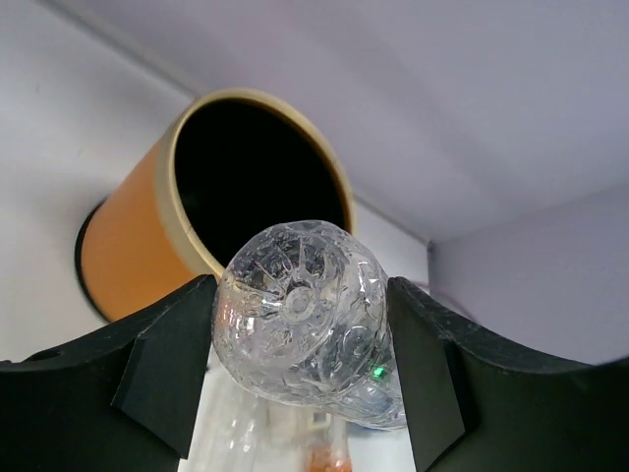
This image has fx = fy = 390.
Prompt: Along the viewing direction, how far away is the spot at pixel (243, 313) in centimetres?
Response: I'd say 14.8 centimeters.

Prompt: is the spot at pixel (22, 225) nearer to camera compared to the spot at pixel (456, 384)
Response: Nope.

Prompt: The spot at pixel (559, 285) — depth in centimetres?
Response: Roughly 85.5 centimeters.

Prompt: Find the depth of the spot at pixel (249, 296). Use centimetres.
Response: Roughly 15.1 centimeters from the viewpoint.

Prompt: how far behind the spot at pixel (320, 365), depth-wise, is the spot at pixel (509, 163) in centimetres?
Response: Looks like 66.6 centimeters.

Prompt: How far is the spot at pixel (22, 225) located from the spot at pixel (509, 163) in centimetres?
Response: Somewhere around 85.2 centimeters.

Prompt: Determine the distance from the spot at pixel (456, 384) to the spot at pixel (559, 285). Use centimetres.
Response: Roughly 93.9 centimeters in a straight line.

